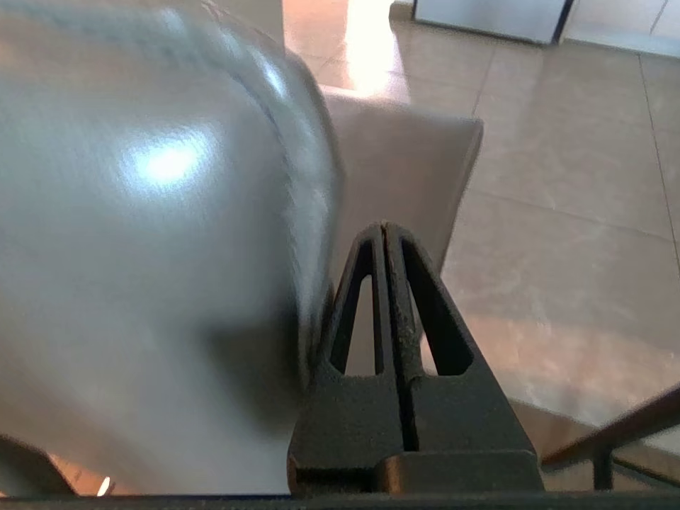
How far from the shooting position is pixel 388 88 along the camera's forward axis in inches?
65.35

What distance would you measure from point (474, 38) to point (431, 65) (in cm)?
37.8

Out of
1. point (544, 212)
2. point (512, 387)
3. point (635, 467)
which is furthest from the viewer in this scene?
point (544, 212)

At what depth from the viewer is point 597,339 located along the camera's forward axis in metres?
0.962

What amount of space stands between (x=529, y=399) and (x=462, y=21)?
1806mm

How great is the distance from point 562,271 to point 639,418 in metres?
0.609

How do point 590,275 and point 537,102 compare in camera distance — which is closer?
point 590,275

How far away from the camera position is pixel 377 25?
2.058 meters

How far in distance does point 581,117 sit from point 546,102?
5.55 inches

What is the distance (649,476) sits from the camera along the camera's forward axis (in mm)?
661

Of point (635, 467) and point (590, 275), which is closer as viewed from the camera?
point (635, 467)

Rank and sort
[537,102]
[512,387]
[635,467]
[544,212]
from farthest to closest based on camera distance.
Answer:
[537,102], [544,212], [512,387], [635,467]

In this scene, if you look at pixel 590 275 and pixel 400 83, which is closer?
pixel 590 275

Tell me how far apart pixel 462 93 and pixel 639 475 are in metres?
1.373

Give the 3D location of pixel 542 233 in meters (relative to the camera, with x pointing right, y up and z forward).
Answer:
(0.534, 0.057, 1.177)

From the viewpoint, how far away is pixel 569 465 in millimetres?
702

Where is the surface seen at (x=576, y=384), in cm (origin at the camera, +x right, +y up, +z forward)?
(47.3, -25.9, 88.9)

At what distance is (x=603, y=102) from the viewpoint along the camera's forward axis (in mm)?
1676

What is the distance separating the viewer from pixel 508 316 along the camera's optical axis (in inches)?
39.16

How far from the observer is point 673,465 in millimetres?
792

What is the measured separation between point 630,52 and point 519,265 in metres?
1.557

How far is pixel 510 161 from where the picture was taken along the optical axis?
138.8cm

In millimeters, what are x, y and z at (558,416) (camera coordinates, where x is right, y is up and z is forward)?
(413, -306, 843)
